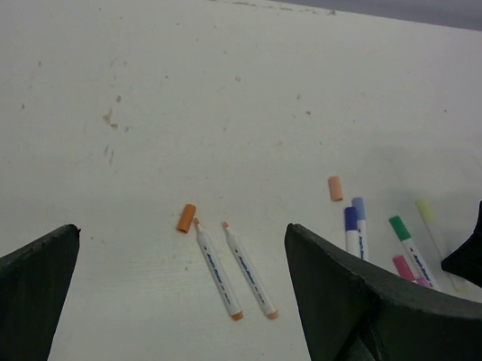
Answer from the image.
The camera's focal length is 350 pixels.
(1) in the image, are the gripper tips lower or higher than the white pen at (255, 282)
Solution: higher
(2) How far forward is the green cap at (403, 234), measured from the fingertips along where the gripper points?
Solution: ~5.9 inches
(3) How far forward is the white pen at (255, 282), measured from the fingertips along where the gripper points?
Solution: ~3.2 inches
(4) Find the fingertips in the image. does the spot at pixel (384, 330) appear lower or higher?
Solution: lower
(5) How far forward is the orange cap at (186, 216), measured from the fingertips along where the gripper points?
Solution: ~5.4 inches
